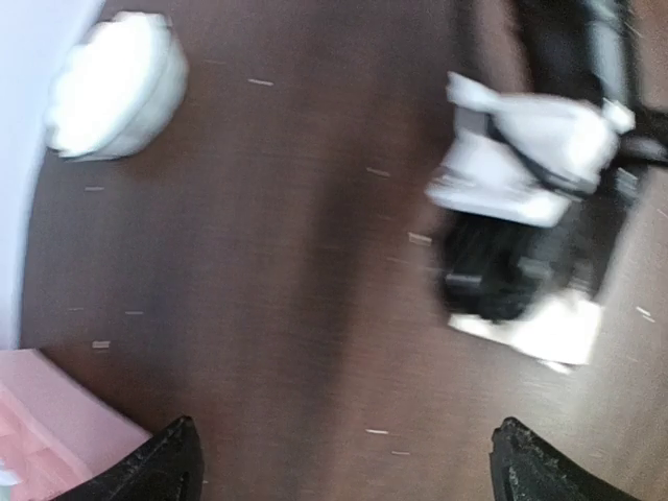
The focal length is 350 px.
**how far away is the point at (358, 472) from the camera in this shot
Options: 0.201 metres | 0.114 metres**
0.201 metres

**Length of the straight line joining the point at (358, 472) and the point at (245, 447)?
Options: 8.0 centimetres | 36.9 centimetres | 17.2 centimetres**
8.0 centimetres

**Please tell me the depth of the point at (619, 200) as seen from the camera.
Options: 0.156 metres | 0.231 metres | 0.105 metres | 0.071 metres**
0.105 metres

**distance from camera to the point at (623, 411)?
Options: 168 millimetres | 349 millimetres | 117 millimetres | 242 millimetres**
168 millimetres

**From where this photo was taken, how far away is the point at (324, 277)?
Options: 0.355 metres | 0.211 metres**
0.211 metres

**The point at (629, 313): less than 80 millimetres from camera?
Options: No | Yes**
No

